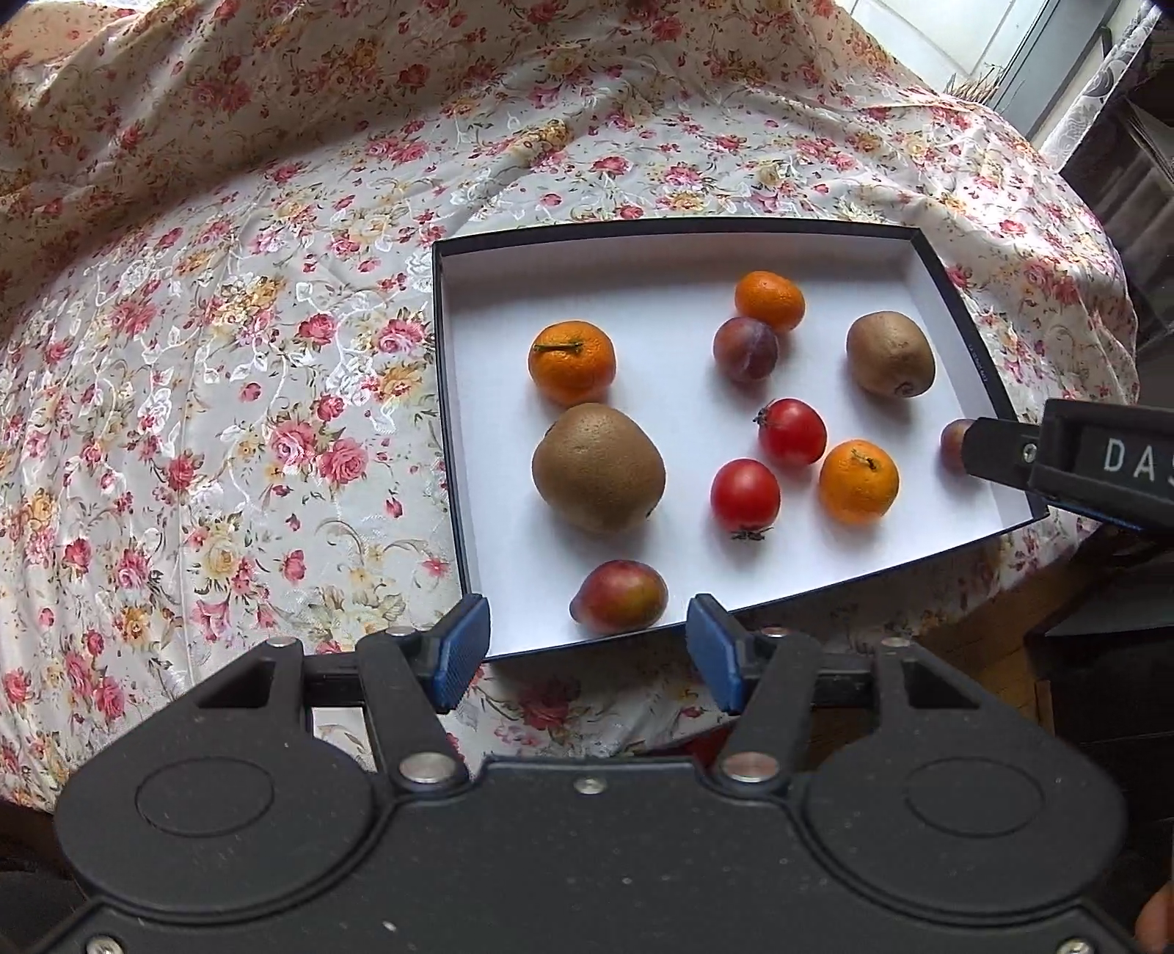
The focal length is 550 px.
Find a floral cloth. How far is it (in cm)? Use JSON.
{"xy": [221, 368], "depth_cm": 28.0}
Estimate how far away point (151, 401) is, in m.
0.268
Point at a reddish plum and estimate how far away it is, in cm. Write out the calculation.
Position in the image: (621, 606)
Endpoints: (599, 634), (644, 564)
Apparent size = √((644 - 599)² + (634 - 564)²) = 83 px
True size ≈ 3.5 cm
Depth = focal length × true size / apparent size = 550 × 3.5 / 83 = 23.2 cm
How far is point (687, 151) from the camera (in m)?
0.377
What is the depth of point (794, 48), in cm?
39.0
